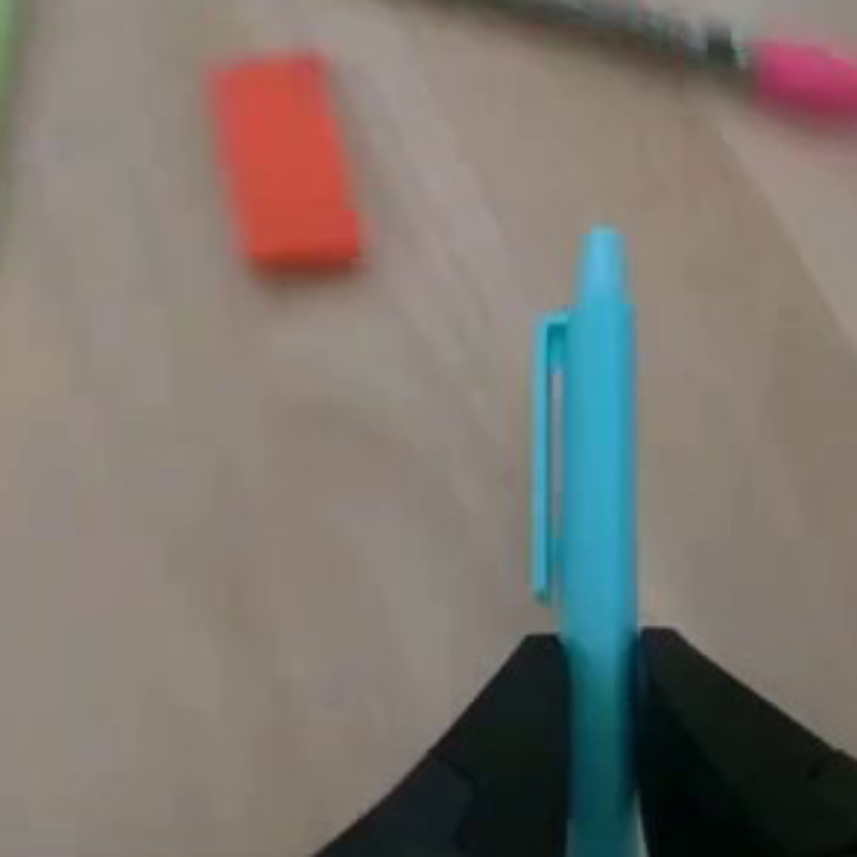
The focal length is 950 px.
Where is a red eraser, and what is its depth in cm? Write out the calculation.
Pixel: (279, 136)
Opposite edges: (228, 177), (343, 152)
Apparent size = sqrt((343 - 228)**2 + (177 - 152)**2) = 118 px
True size ~ 2.0 cm
Depth = focal length * true size / apparent size = 950 * 2.0 / 118 = 16.1 cm
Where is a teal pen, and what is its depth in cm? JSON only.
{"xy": [586, 565], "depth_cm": 10.4}
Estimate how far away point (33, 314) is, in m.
0.16
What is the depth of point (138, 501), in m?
0.15
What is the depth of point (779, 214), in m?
0.17
